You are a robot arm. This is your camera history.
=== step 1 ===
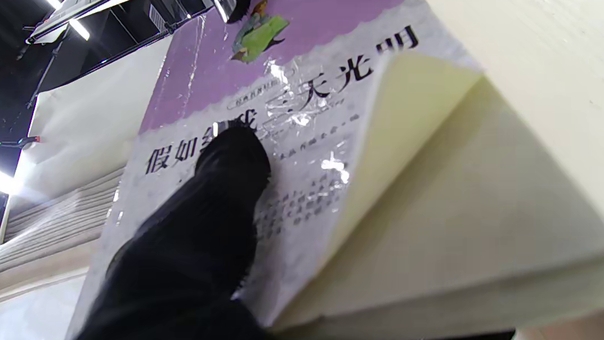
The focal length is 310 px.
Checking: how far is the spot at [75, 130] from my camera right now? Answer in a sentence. That's 72.8cm.
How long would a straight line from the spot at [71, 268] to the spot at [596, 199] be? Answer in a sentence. My estimate is 79.9cm.
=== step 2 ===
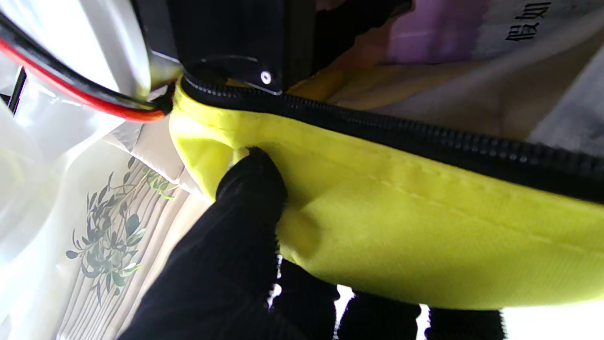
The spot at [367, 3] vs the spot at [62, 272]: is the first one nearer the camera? yes
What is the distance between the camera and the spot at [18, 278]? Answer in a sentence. The spot at [18, 278] sits about 73.6cm away.
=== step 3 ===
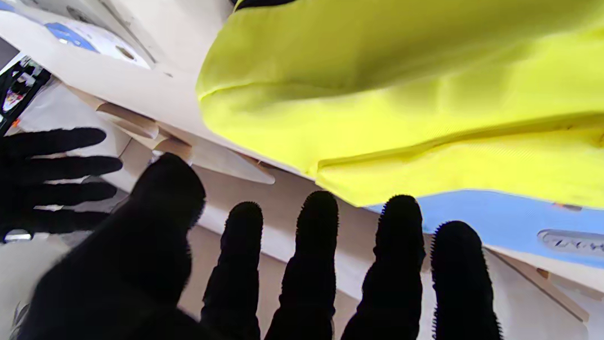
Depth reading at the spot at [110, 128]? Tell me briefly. Around 85.8cm.
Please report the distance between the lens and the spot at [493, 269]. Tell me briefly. Approximately 54.1cm.
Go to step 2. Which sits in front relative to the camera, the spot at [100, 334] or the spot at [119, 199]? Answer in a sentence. The closer one is the spot at [100, 334].
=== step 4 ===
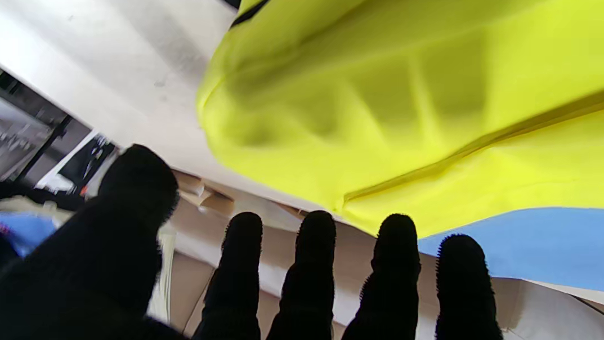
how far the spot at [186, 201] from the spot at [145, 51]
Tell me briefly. approx 63.8cm
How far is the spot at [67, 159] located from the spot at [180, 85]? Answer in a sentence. My estimate is 116.6cm.
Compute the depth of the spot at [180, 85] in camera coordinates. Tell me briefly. 38.4cm or so.
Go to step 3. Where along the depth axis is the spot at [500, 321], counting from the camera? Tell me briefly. 51.0cm.
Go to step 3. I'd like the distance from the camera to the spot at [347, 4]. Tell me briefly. About 14.8cm.
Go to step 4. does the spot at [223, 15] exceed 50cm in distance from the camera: no
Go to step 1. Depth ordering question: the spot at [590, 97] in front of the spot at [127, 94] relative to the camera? yes
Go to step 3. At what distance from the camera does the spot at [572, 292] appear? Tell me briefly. Close to 52.4cm.
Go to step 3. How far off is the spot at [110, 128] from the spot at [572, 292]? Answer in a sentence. It comes to 111.1cm.
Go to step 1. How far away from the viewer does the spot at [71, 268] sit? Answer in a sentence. It's 56.8cm away.
